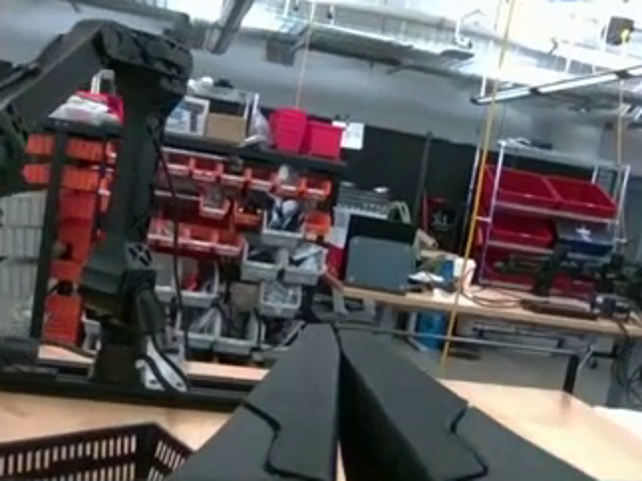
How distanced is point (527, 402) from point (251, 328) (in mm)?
2020

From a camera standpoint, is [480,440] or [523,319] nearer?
[480,440]

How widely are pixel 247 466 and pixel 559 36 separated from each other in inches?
198.66

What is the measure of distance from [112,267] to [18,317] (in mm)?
2329

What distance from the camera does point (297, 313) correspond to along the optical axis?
97.20 inches

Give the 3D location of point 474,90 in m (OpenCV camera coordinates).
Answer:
(1.095, -1.086, 4.734)

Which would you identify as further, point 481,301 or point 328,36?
point 328,36

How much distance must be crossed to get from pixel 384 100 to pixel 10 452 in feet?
14.337

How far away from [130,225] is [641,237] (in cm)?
489.2

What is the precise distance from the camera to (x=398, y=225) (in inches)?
96.95

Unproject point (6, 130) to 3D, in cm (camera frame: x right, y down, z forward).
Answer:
(-26.7, -9.4, 52.3)

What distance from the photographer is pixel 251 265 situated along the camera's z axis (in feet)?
7.818

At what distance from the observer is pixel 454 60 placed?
4.676 meters

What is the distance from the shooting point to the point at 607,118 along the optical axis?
4957 millimetres

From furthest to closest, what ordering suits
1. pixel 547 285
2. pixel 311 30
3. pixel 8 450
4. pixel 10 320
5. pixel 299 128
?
1. pixel 311 30
2. pixel 547 285
3. pixel 10 320
4. pixel 299 128
5. pixel 8 450

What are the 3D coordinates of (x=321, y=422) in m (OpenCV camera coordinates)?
(0.000, 0.020, 0.069)

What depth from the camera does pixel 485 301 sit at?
2.630 m

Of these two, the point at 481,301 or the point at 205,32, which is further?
the point at 205,32

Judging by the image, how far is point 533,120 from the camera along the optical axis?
191.47 inches

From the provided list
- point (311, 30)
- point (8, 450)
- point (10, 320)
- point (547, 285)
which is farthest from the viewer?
point (311, 30)

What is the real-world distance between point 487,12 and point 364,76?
3.022 feet

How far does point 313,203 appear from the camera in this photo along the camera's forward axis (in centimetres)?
246.1

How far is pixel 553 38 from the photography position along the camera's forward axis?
181.25 inches
